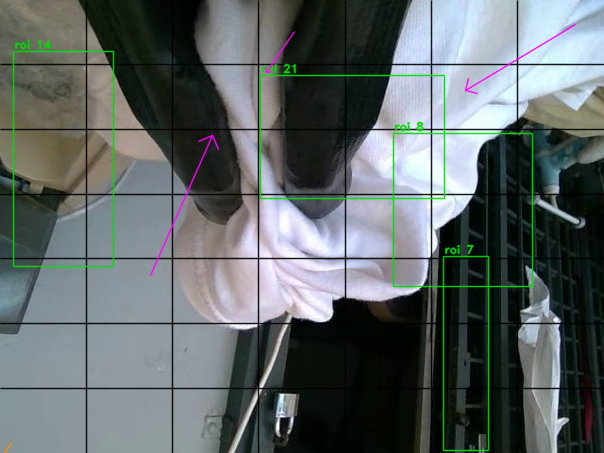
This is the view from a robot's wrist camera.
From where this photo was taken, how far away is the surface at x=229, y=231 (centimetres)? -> Approx. 8.6 centimetres
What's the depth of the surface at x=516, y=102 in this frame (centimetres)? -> Approx. 13.8 centimetres
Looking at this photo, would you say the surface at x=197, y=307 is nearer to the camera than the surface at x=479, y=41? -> No
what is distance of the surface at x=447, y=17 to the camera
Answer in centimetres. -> Approx. 6.8 centimetres
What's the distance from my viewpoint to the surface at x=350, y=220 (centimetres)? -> Approx. 9.5 centimetres
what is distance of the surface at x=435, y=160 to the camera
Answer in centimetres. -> Approx. 12.1 centimetres
